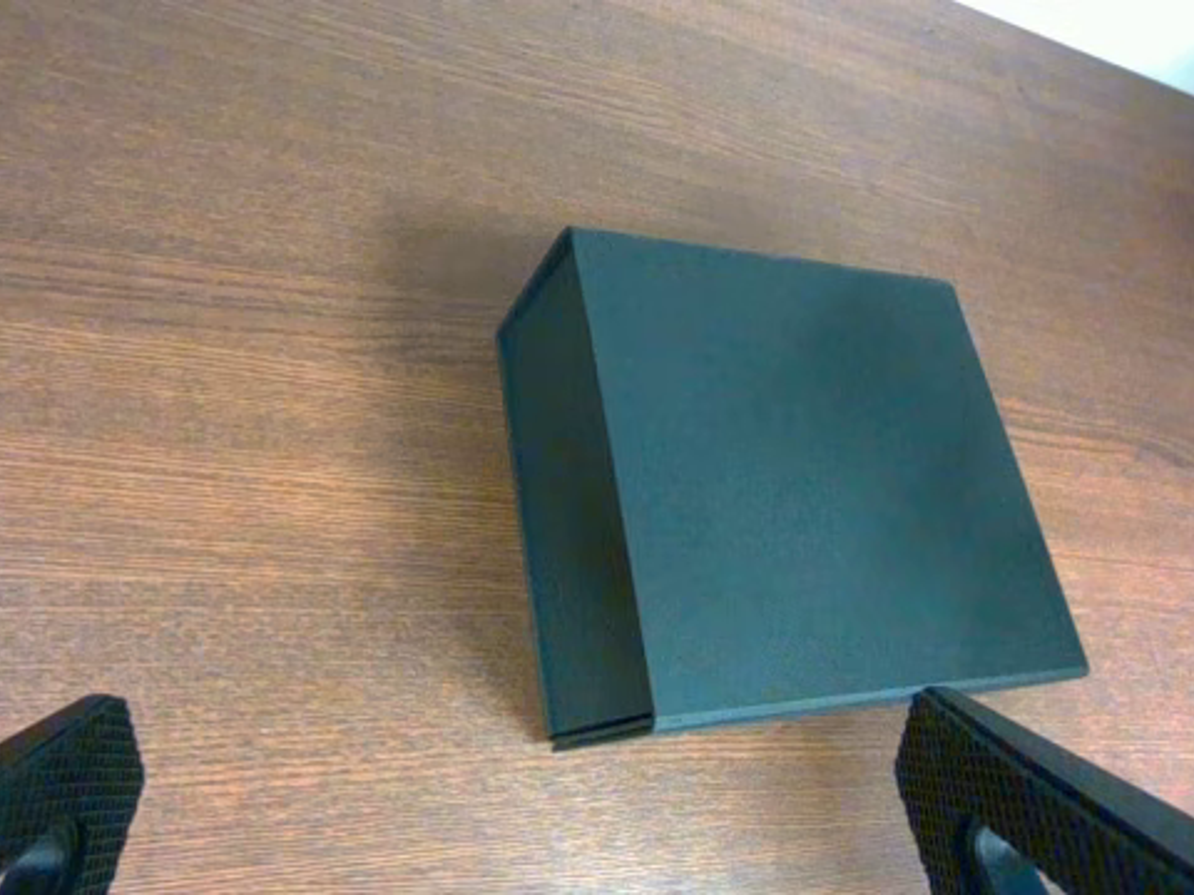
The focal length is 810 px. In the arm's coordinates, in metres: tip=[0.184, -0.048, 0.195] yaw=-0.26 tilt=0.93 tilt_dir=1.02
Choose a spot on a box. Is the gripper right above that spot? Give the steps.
Box: at (789, 563)
Going straight down, the gripper lands at: (297, 782)
Gap right in the image ≈ 0.149 m
Gap up in the image ≈ 0.072 m
Image right, in the arm's axes = (cos(yaw), sin(yaw)) = (cos(-0.26), sin(-0.26)) = (0.966, -0.257)
Image up, in the arm's axes = (-sin(yaw), cos(yaw)) = (0.257, 0.966)
Move = gap right × image right + gap up × image up = 0.149 × (0.966, -0.257) + 0.072 × (0.257, 0.966) = (0.162, 0.031) m
New position = tip + move = (0.184, -0.048) + (0.162, 0.031) = (0.346, -0.017) m
Length of the move = √(0.162² + 0.031²) = 0.165 m
Lined up (within 0.02 m)? 0.165 ≥ 0.02, so no
